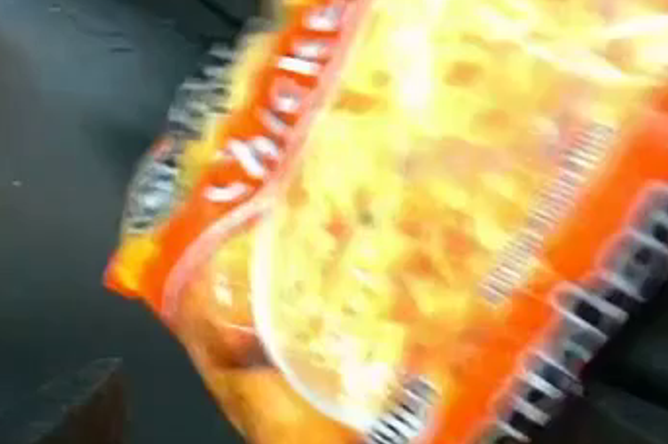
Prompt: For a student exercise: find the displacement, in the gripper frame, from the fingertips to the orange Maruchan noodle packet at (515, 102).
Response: right by 2.1cm / up by 4.9cm / back by 0.9cm

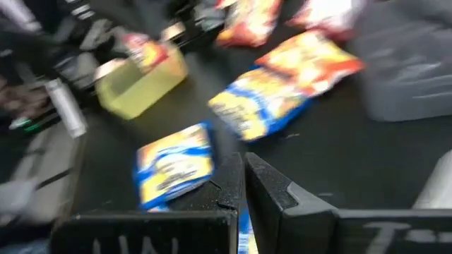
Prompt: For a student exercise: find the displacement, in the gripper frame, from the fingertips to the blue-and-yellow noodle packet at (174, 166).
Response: left by 8.4cm / down by 12.1cm / forward by 20.6cm

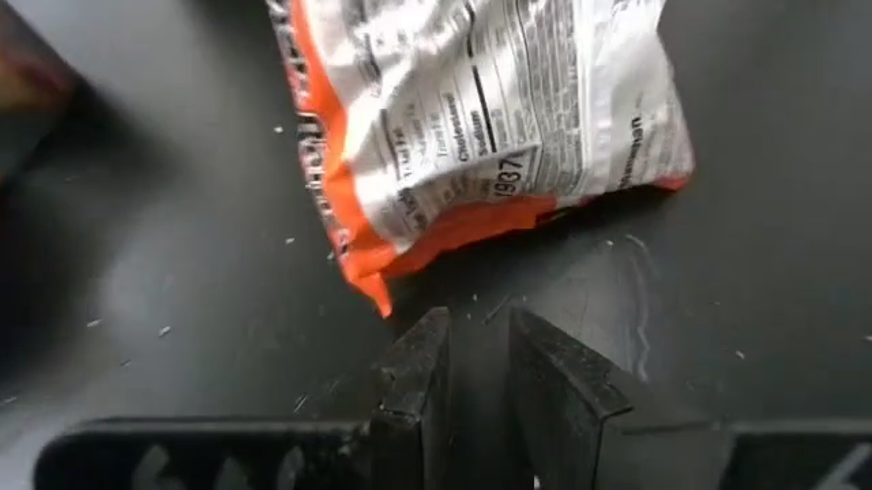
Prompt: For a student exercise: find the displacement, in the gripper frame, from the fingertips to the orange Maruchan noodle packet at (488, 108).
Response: right by 0.1cm / up by 5.1cm / forward by 0.6cm

